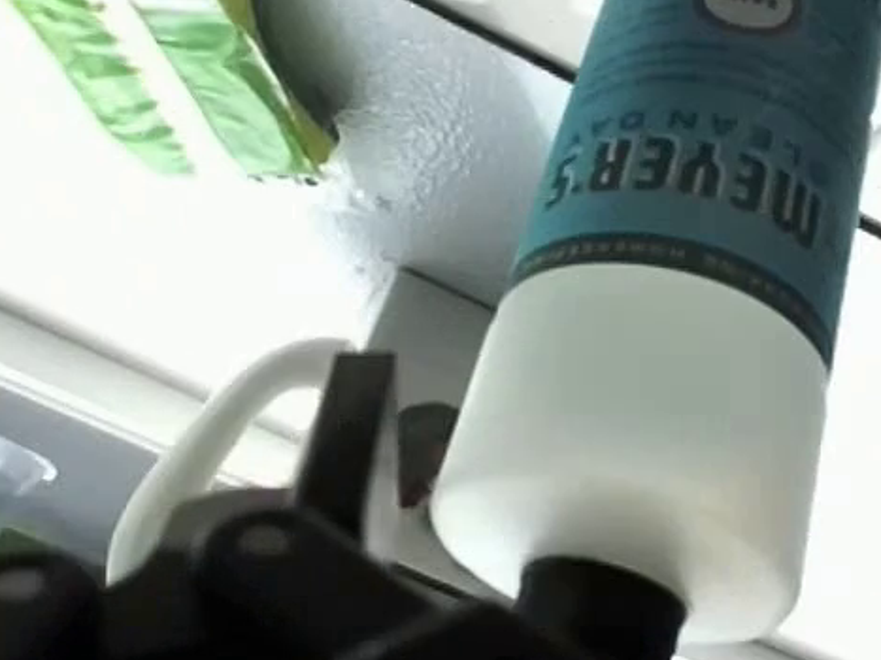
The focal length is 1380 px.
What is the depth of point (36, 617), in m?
0.103
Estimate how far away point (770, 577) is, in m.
0.199
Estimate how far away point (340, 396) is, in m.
0.143
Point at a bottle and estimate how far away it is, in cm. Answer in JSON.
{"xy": [634, 444], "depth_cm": 20.0}
